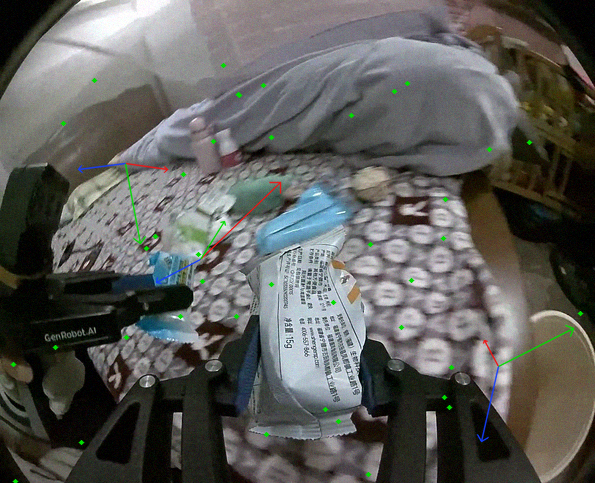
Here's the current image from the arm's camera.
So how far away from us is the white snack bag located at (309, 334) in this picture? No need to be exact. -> Somewhere near 10 centimetres.
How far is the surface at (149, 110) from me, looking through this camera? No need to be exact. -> Roughly 132 centimetres.
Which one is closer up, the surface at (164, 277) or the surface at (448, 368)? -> The surface at (448, 368) is closest.
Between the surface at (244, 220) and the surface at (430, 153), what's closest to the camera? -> The surface at (430, 153).
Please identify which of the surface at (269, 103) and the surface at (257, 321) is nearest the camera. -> The surface at (257, 321).
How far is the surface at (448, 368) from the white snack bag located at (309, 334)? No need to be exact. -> The distance is about 11 centimetres.
